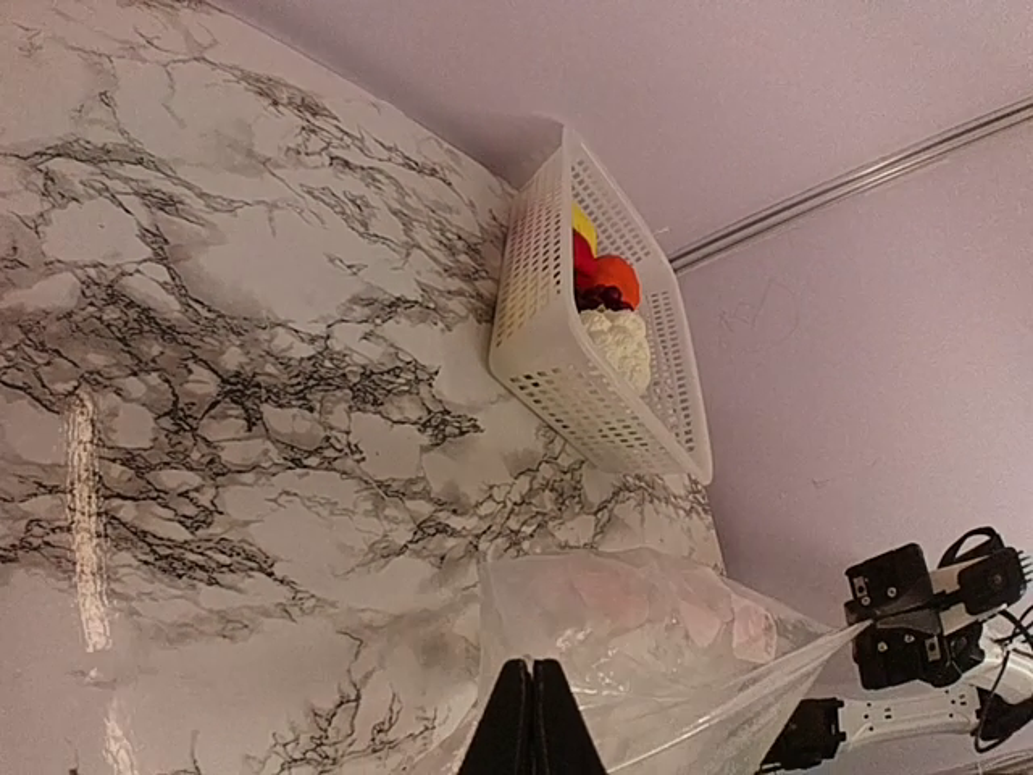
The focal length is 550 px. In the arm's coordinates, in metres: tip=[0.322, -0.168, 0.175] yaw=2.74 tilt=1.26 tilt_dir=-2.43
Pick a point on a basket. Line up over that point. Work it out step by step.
Basket: pixel (543, 356)
Where the gripper would land: (200, 671)
Gap right in the image ≈ 0.170 m
Gap up in the image ≈ 0.241 m
Image right, in the arm's axes = (cos(yaw), sin(yaw)) = (cos(2.74), sin(2.74)) = (-0.920, 0.391)
Image up, in the arm's axes = (-sin(yaw), cos(yaw)) = (-0.391, -0.920)
Move = gap right × image right + gap up × image up = 0.170 × (-0.920, 0.391) + 0.241 × (-0.391, -0.920) = (-0.251, -0.155) m
Goal = tip + move = (0.322, -0.168) + (-0.251, -0.155) = (0.071, -0.323) m
Distance to move = √((-0.251)² + (-0.155)²) = 0.295 m
Lined up before the move (within 0.02 m)? 0.295 ≥ 0.02, so no
